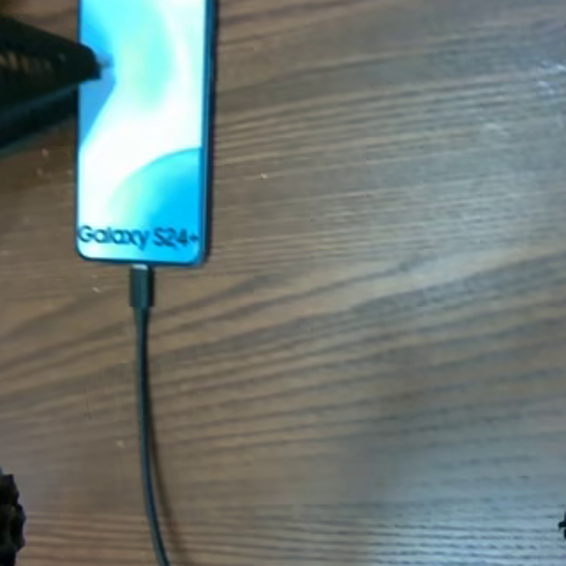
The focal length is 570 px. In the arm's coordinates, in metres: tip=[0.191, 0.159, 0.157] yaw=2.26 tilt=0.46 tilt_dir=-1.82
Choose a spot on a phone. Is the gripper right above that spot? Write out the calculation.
Phone: at (147, 6)
Going straight down, the gripper lands at: (413, 339)
Gap right in the picture ≈ -0.129 m
Gap up in the picture ≈ 0.157 m
Picture right, in the arm's axes = (cos(yaw), sin(yaw)) = (cos(2.26), sin(2.26)) = (-0.636, 0.772)
Picture up, in the arm's axes = (-sin(yaw), cos(yaw)) = (-0.772, -0.636)
Move = gap right × picture right + gap up × picture up = -0.129 × (-0.636, 0.772) + 0.157 × (-0.772, -0.636) = (-0.039, -0.199) m
New position = tip + move = (0.191, 0.159) + (-0.039, -0.199) = (0.152, -0.040) m
Length of the move = √((-0.039)² + (-0.199)²) = 0.203 m
Lined up (within 0.02 m)? 0.203 ≥ 0.02, so no
